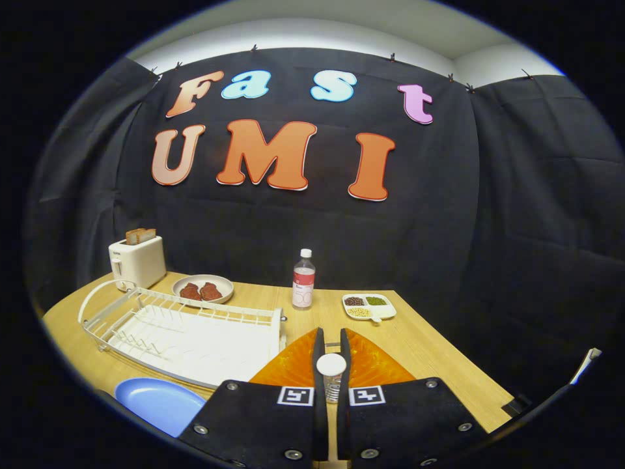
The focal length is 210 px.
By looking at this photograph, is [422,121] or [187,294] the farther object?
[422,121]

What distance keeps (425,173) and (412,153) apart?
0.353 ft

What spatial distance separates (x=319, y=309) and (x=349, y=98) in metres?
0.887

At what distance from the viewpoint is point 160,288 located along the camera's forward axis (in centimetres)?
53.4

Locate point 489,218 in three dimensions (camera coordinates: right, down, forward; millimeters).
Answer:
(700, -84, 635)

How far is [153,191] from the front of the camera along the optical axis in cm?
72.8

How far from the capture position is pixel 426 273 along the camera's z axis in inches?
30.88

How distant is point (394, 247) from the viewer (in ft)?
2.599

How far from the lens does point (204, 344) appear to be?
13.51 inches

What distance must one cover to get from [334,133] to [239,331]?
0.780m

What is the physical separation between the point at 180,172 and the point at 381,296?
0.928 m

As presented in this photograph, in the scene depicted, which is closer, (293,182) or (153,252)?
(153,252)

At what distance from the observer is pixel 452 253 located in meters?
0.747

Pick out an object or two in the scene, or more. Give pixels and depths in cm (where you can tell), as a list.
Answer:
- dish rack (184, 329): 37.3 cm
- plate (158, 402)

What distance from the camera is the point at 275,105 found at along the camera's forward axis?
681 millimetres

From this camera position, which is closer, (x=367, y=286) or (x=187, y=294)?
(x=187, y=294)

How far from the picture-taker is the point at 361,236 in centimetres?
78.1

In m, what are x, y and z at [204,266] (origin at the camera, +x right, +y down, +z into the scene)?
(-0.447, 0.142, 0.786)
